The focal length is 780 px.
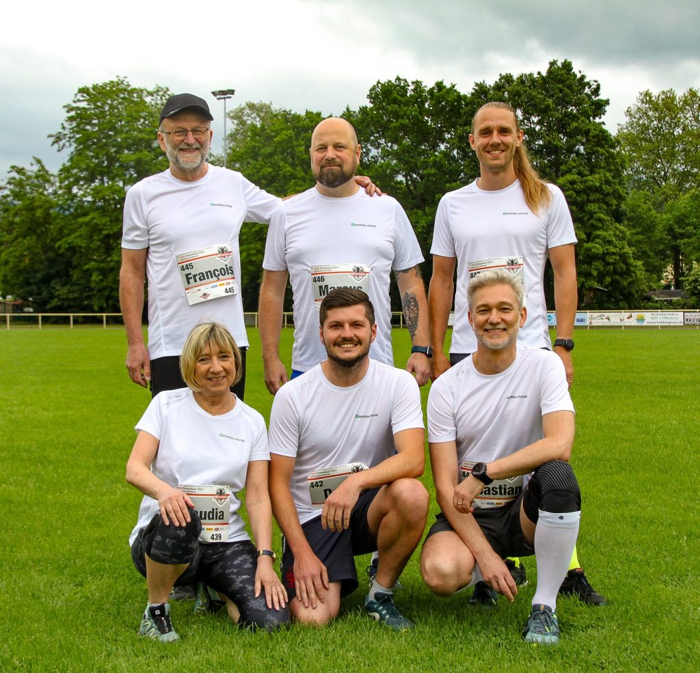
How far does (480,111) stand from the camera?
4.19m

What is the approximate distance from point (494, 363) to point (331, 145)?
1.44 m

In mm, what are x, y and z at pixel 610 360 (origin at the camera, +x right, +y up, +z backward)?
(5982, -549, -17922)

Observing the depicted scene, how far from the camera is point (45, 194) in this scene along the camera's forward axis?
54.3 meters

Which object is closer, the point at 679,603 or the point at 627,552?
the point at 679,603

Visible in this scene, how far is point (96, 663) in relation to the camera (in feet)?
10.2

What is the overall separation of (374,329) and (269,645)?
1.51 metres

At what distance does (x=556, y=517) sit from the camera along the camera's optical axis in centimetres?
330

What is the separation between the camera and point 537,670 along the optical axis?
294 cm

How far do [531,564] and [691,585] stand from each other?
2.91ft

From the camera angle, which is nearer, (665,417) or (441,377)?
(441,377)

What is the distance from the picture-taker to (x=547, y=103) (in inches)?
1532

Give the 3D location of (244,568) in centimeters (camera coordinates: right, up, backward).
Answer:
(-49, -107, -360)

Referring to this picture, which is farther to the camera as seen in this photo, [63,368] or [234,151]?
[234,151]

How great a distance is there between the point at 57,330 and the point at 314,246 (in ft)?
124

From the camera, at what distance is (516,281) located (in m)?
3.75

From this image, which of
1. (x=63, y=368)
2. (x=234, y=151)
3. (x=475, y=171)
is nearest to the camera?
(x=63, y=368)

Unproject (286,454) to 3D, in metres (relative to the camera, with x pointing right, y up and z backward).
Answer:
(-0.31, -0.57, -3.76)

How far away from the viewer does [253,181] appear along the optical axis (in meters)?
42.8

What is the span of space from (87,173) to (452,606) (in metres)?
48.0

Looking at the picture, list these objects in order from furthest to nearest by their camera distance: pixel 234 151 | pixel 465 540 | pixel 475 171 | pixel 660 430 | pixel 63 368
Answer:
pixel 234 151
pixel 475 171
pixel 63 368
pixel 660 430
pixel 465 540

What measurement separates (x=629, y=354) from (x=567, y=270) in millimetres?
16296

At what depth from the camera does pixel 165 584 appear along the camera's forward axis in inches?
135
